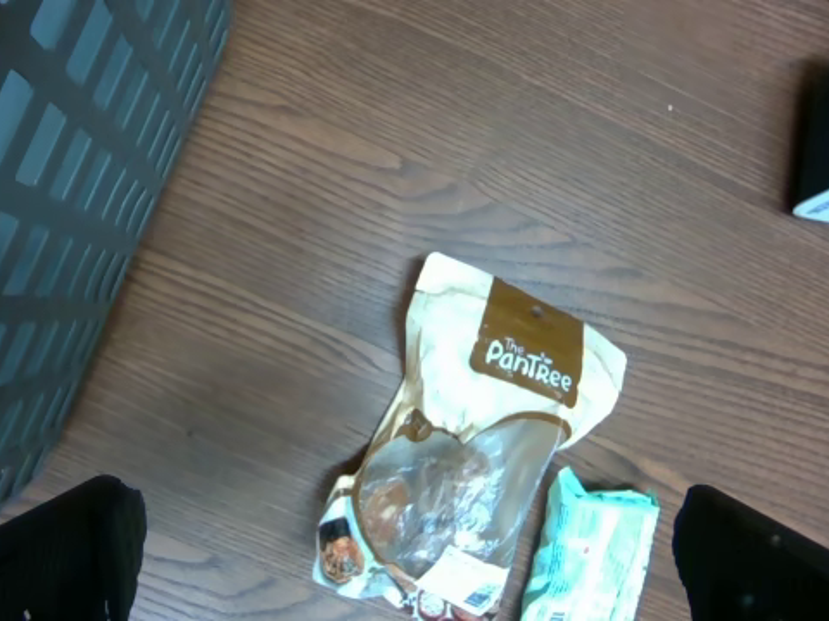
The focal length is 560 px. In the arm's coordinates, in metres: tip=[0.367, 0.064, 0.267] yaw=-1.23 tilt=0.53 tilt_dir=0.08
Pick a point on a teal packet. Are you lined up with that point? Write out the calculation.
Teal packet: at (588, 575)
Spot straight below the gripper: (340, 385)
Offset right in the picture ≈ 0.158 m
Offset up in the picture ≈ -0.121 m
Picture right, in the arm's axes = (cos(yaw), sin(yaw)) = (cos(-1.23), sin(-1.23)) = (0.334, -0.942)
Picture up, in the arm's axes = (-sin(yaw), cos(yaw)) = (0.942, 0.334)
Move = offset right * picture right + offset up * picture up = 0.158 * (0.334, -0.942) + (-0.121) * (0.942, 0.334) = (-0.061, -0.189) m
Target = tip + move = (0.367, 0.064) + (-0.061, -0.189) = (0.306, -0.125) m
Length of the move = sqrt((-0.061)^2 + (-0.189)^2) = 0.199 m
Lined up (within 0.02 m)? 0.199 >= 0.02, so no
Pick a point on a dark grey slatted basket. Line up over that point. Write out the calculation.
Dark grey slatted basket: at (25, 109)
Spot straight below the gripper: (340, 385)
Offset right in the picture ≈ -0.103 m
Offset up in the picture ≈ 0.097 m
Picture right, in the arm's axes = (cos(yaw), sin(yaw)) = (cos(-1.23), sin(-1.23)) = (0.334, -0.942)
Picture up, in the arm's axes = (-sin(yaw), cos(yaw)) = (0.942, 0.334)
Move = offset right * picture right + offset up * picture up = -0.103 * (0.334, -0.942) + 0.097 * (0.942, 0.334) = (0.057, 0.129) m
Target = tip + move = (0.367, 0.064) + (0.057, 0.129) = (0.424, 0.193) m
Length of the move = sqrt(0.057^2 + 0.129^2) = 0.141 m
Lined up before the move (within 0.02 m)? 0.141 >= 0.02, so no
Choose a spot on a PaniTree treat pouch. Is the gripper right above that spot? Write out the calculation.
PaniTree treat pouch: at (512, 382)
Spot straight below the gripper: (340, 385)
Offset right in the picture ≈ 0.098 m
Offset up in the picture ≈ 0.005 m
Picture right, in the arm's axes = (cos(yaw), sin(yaw)) = (cos(-1.23), sin(-1.23)) = (0.334, -0.942)
Picture up, in the arm's axes = (-sin(yaw), cos(yaw)) = (0.942, 0.334)
Move = offset right * picture right + offset up * picture up = 0.098 * (0.334, -0.942) + 0.005 * (0.942, 0.334) = (0.037, -0.091) m
Target = tip + move = (0.367, 0.064) + (0.037, -0.091) = (0.404, -0.027) m
Length of the move = sqrt(0.037^2 + (-0.091)^2) = 0.098 m
Lined up (within 0.02 m)? 0.098 >= 0.02, so no
